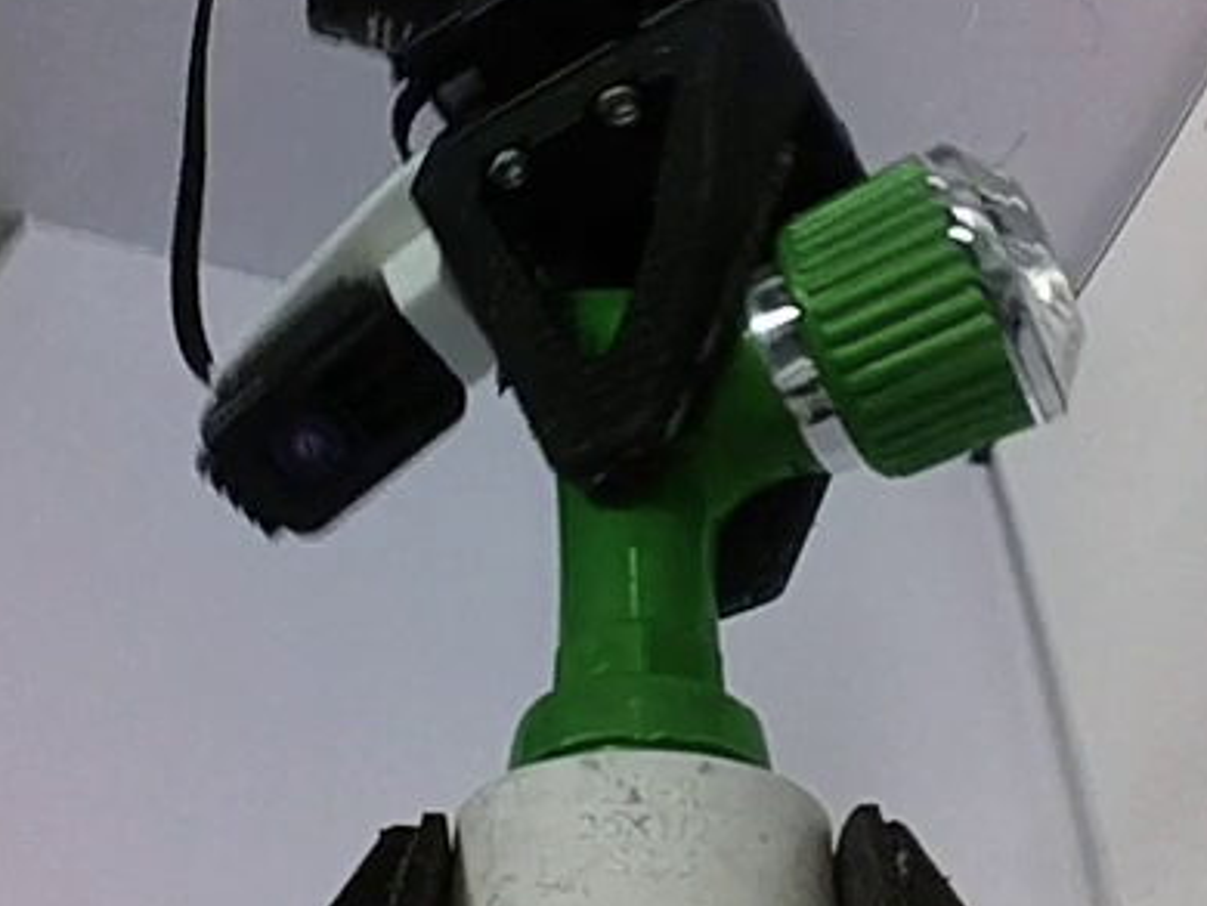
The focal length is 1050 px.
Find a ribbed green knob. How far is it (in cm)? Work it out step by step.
Pixel: (902, 326)
Opposite edges: (846, 192), (956, 455)
Size in pixels = √((956 - 846)² + (455 - 192)²) = 285 px
Real size ≈ 3.6 cm
Depth = focal length × real size / size in pixels = 1050 × 3.6 / 285 = 13.3 cm
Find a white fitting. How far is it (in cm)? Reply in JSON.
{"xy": [645, 892], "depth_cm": 7.4}
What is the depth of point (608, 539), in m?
0.118
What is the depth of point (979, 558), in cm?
88.8
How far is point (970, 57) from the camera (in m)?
0.756
